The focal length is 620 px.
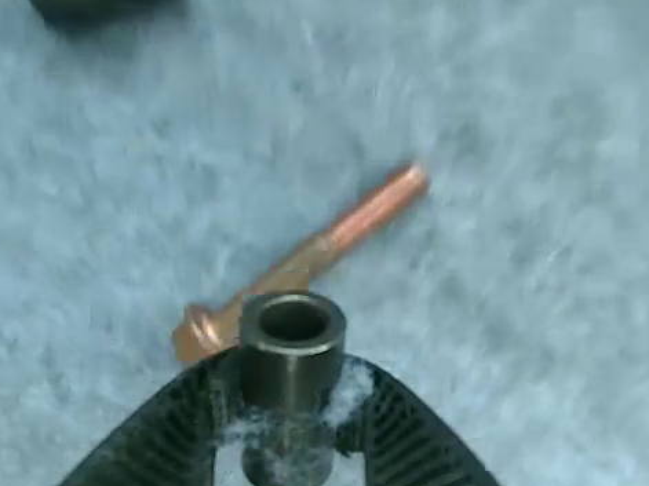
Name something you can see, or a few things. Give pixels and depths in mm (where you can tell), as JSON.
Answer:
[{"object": "carpet", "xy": [584, 86], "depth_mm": 145}, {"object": "dark sleeve", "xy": [292, 331]}, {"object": "copper bolt", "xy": [330, 234], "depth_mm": 151}]

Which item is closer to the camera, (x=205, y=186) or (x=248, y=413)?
(x=248, y=413)

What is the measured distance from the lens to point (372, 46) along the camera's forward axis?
148mm

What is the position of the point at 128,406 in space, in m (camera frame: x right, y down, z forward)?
(-0.055, 0.046, 0.173)

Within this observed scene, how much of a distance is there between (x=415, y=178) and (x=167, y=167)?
6.3cm

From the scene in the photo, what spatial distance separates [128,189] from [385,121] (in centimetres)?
6.8

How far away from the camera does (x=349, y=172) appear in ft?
0.507

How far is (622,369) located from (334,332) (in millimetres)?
92

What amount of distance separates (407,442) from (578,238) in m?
0.080

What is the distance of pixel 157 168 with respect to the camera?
0.159 meters

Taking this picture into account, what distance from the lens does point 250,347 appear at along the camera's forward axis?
0.104 metres

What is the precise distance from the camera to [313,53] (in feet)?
0.490

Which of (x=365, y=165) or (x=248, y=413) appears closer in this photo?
(x=248, y=413)

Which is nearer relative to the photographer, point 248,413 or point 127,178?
point 248,413

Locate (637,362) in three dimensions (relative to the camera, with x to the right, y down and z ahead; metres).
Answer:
(0.079, 0.030, 0.157)

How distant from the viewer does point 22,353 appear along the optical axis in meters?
0.173

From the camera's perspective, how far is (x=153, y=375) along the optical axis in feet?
0.559

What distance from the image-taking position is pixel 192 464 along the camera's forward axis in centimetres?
9.3
